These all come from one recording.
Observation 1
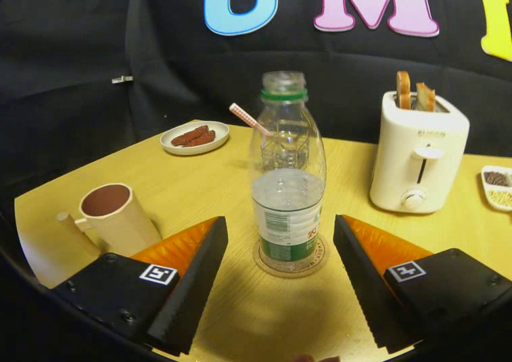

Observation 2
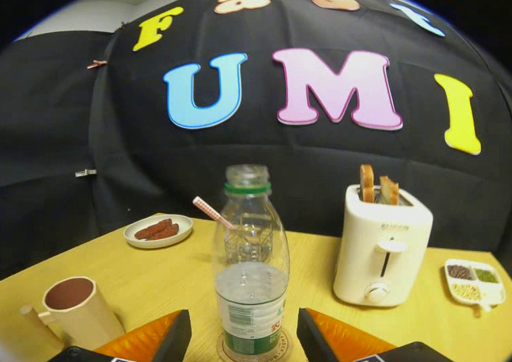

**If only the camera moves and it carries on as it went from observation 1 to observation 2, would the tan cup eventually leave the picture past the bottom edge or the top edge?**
The bottom edge.

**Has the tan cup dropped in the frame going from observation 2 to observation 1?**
No.

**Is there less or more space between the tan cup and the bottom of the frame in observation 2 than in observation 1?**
Less.

